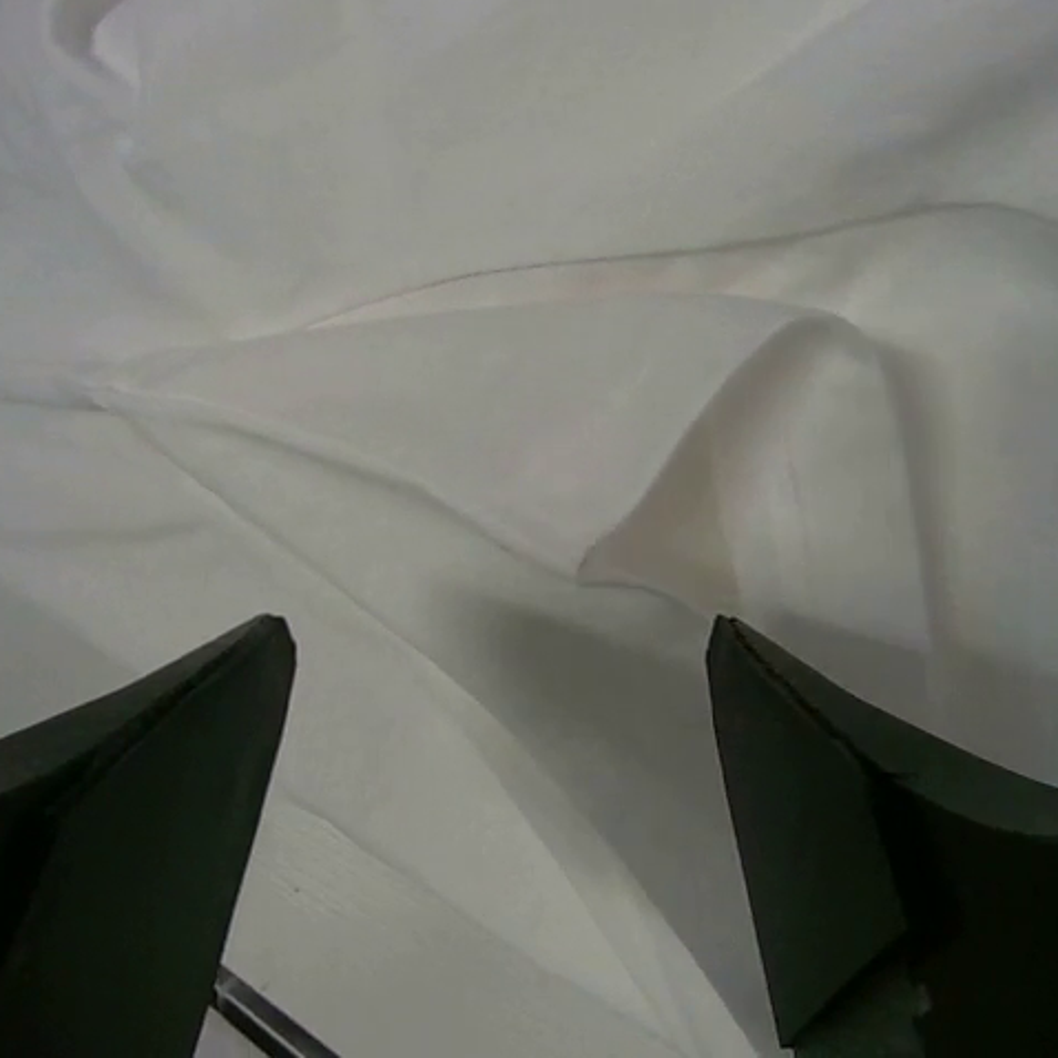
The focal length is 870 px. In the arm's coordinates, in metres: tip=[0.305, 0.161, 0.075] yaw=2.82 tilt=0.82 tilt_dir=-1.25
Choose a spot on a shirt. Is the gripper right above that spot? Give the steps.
Shirt: at (558, 395)
Going straight down, the gripper lands at: (640, 562)
Error right in the image: about -0.021 m
Error up in the image: about 0.036 m
Image right, in the arm's axes = (cos(yaw), sin(yaw)) = (cos(2.82), sin(2.82)) = (-0.949, 0.316)
Image up, in the arm's axes = (-sin(yaw), cos(yaw)) = (-0.316, -0.949)
Move = error right * image right + error up * image up = -0.021 * (-0.949, 0.316) + 0.036 * (-0.316, -0.949) = (0.009, -0.041) m
New position = tip + move = (0.305, 0.161) + (0.009, -0.041) = (0.314, 0.120) m
Length of the move = sqrt(0.009^2 + (-0.041)^2) = 0.042 m
Lined up (within 0.02 m)? 0.042 >= 0.02, so no
